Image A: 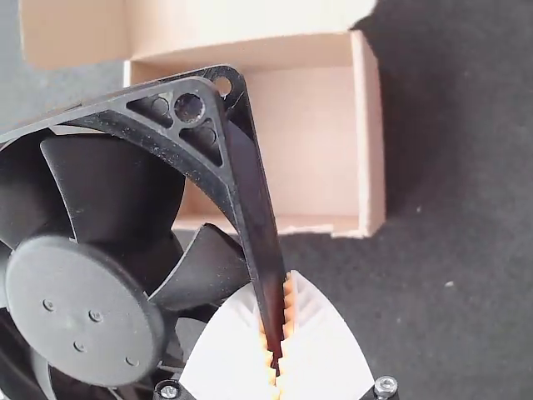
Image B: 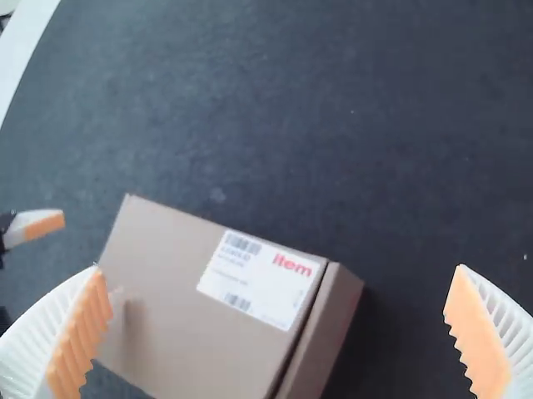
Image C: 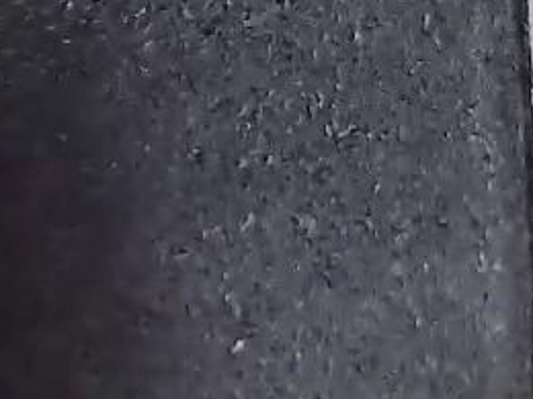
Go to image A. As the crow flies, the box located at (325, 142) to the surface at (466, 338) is 19.8 centimeters.
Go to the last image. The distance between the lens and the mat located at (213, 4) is 12.8 centimeters.
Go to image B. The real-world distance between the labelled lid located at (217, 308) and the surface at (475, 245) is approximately 19.6 centimeters.
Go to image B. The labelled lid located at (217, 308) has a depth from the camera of 27.8 centimeters.
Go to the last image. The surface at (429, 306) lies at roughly 14.3 centimeters from the camera.
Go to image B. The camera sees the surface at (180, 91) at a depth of 48.0 centimeters.
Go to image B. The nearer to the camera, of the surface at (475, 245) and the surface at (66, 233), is the surface at (475, 245).
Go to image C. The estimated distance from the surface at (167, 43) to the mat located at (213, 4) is 0.7 centimeters.
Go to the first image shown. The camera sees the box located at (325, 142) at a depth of 35.7 centimeters.
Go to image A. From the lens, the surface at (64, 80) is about 45.2 centimeters away.
